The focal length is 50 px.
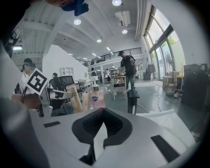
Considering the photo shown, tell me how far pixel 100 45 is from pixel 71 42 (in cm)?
378.0

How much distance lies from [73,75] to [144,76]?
6561 millimetres

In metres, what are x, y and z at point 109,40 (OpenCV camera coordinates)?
(0.558, -5.407, 5.011)

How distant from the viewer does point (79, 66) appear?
4.201 metres

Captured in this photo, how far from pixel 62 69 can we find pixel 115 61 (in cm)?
511.1

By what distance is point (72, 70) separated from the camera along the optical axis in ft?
11.554

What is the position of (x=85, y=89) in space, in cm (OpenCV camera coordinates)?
(-144.9, 46.3, 361.0)

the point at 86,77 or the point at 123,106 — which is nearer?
the point at 123,106

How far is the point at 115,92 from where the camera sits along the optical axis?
2173 millimetres

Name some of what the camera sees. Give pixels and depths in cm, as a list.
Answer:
- tan tube (74, 98): 22.1 cm
- pink bottle (97, 99): 23.5 cm
- pump bottle (95, 87): 23.1 cm

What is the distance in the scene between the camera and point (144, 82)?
293.9cm

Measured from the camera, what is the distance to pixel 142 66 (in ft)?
15.623

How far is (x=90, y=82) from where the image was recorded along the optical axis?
5.079m

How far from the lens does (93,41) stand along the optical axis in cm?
523.8

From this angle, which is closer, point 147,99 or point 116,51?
point 147,99

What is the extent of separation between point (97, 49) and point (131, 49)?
4575mm

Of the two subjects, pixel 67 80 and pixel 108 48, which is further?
pixel 108 48

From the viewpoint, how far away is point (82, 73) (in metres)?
4.461
